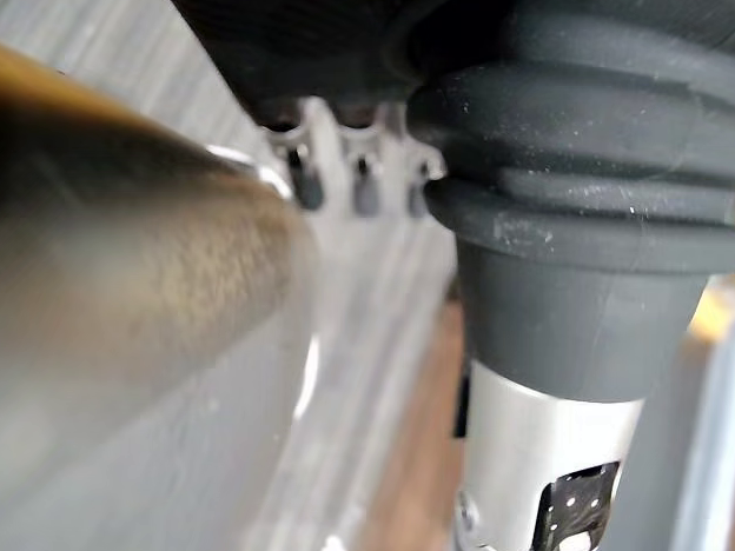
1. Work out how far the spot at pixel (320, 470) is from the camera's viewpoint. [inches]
26.0 in
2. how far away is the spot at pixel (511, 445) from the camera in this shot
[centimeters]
6.8 cm
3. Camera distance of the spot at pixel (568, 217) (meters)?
0.054 m
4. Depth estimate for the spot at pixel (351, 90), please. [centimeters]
8.1 cm
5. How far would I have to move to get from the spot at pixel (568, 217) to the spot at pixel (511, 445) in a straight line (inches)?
1.7 in
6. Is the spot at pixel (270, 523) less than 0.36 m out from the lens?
No
